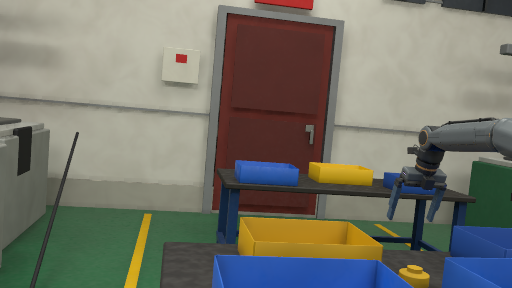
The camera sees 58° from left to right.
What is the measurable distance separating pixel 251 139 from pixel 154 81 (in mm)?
1345

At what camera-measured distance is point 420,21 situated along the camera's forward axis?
599.5 centimetres

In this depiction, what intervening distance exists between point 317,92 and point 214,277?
468.4 cm

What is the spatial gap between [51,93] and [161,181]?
161.2cm

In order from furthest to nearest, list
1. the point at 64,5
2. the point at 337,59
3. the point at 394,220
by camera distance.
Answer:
the point at 394,220, the point at 337,59, the point at 64,5

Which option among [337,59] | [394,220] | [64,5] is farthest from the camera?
[394,220]

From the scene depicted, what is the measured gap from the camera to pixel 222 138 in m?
5.634

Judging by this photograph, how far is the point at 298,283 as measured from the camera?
131.1 centimetres

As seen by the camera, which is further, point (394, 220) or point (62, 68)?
point (394, 220)

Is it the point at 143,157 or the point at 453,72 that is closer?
the point at 143,157

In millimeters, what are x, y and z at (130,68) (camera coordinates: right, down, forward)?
(-1472, -886, 5436)

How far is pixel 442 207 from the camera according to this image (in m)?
6.234

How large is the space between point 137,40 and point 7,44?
1.418 m

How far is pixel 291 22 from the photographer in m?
5.650

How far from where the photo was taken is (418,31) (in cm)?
600.3

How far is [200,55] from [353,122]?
211.4cm

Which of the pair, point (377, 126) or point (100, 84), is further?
point (377, 126)

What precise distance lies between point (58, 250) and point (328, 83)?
11.914 feet

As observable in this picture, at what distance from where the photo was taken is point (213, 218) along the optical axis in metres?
5.440

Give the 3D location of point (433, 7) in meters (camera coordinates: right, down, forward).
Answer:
(2.301, -1.770, 6.008)

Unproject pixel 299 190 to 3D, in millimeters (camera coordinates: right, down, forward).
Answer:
(320, 342, 3408)

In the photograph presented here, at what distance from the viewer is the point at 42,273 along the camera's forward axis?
11.034 ft

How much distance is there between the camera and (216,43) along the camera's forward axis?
548.0cm
